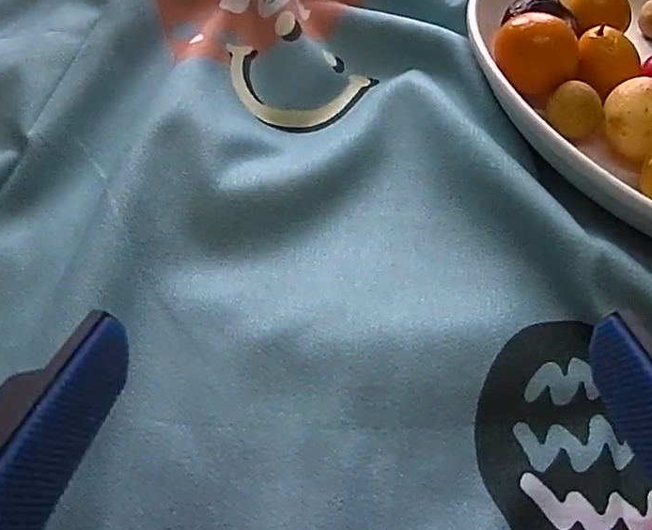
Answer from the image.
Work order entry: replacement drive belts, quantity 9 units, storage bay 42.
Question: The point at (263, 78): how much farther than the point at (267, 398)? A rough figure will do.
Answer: Around 82 mm

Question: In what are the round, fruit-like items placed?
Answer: In a white dish.

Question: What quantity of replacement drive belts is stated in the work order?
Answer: The work order states a quantity of 9 units.

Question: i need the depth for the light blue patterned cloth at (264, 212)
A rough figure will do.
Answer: Around 208 mm

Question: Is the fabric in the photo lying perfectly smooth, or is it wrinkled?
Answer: It is wrinkled.

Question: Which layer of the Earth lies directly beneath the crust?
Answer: The mantle.

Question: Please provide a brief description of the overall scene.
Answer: A blue-grey cloth with printed designs, including a dark rounded shape with zigzag lines, covers the surface. A white dish holding round orange and yellow items that resemble fruit is partly visible at the upper right. Two blue gripper fingers extend into view from the left and right edges.

